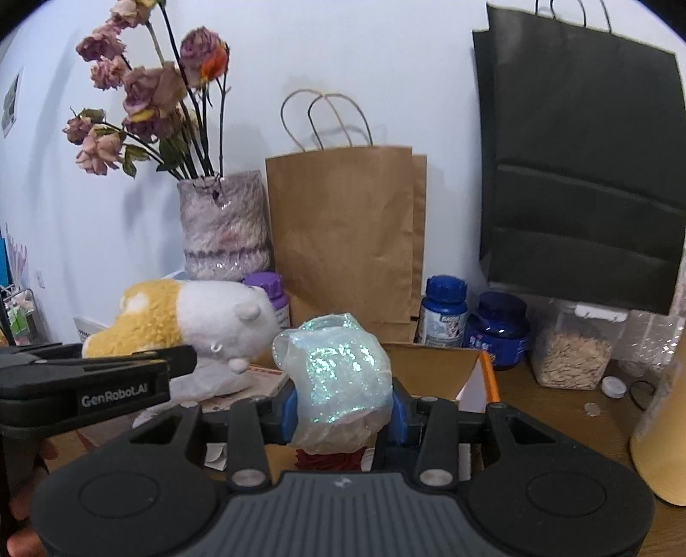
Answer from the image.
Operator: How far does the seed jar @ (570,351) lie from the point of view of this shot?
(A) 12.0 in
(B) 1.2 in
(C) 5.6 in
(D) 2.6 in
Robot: A
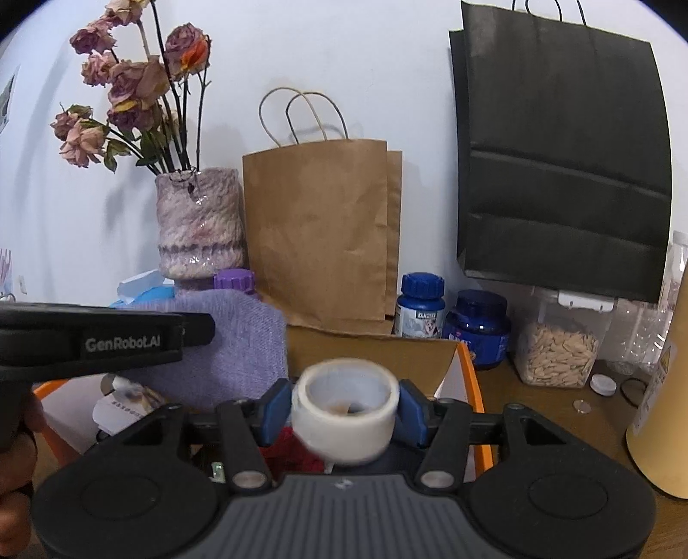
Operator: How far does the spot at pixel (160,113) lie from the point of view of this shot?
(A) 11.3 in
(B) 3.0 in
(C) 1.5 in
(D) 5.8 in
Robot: A
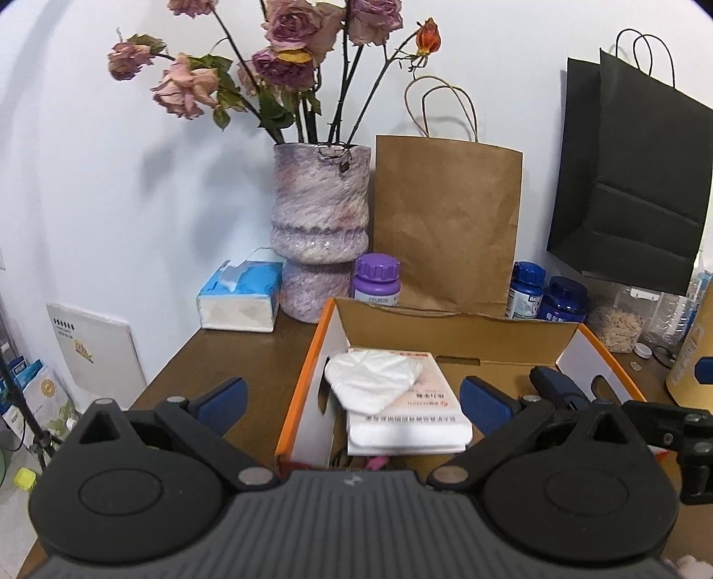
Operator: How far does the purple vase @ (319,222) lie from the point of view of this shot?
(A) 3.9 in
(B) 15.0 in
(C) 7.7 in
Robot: B
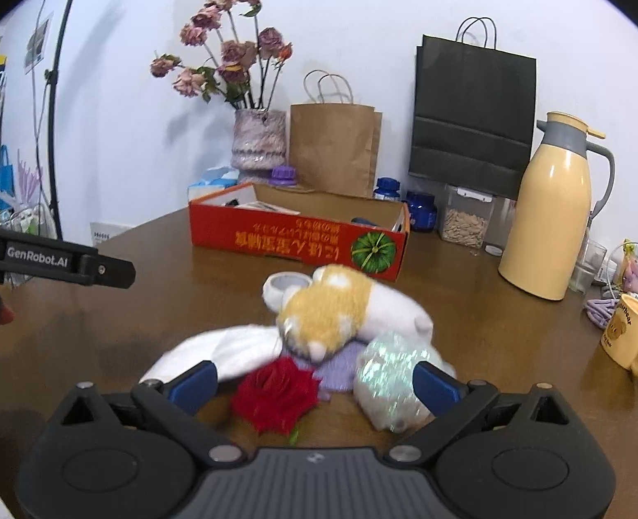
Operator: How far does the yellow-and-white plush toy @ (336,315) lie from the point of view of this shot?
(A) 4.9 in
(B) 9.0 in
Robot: B
